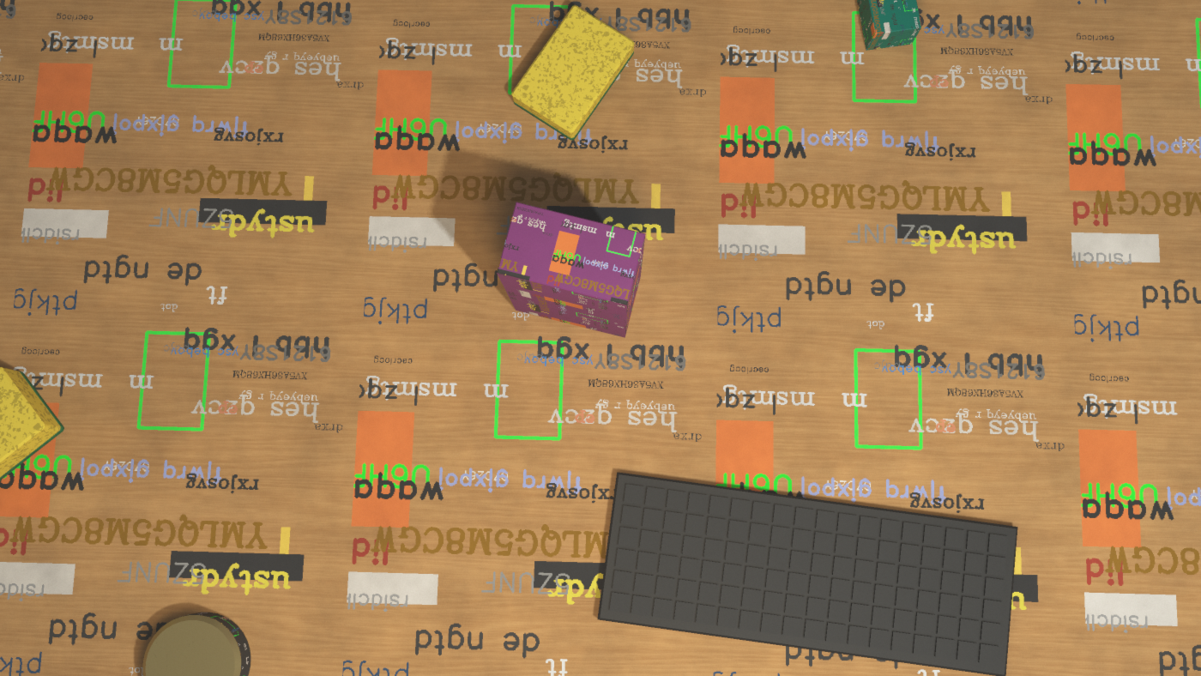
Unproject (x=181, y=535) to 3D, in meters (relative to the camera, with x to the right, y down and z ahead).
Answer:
(-0.378, 0.179, 1.009)

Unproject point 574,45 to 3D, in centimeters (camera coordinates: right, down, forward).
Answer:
(-2.5, -27.4, 104.7)

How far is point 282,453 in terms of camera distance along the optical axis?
1.019m

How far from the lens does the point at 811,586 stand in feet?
3.210

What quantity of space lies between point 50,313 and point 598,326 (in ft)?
1.681

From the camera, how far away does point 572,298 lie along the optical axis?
897 millimetres

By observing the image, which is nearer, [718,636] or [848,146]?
[718,636]

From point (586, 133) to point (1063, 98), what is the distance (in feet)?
1.488

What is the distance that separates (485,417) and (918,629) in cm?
42.5

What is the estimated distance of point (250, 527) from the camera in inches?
39.72

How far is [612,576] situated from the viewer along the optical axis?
3.231ft

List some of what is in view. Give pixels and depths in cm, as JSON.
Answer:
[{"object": "box", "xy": [571, 268], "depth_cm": 86.7}]

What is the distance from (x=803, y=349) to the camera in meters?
1.027

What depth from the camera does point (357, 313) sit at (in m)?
1.037

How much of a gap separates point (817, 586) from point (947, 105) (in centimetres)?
46.7

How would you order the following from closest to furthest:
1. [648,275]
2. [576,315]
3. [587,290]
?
1. [587,290]
2. [576,315]
3. [648,275]

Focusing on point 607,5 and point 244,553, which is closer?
point 244,553

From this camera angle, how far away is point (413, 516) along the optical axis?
1009 millimetres
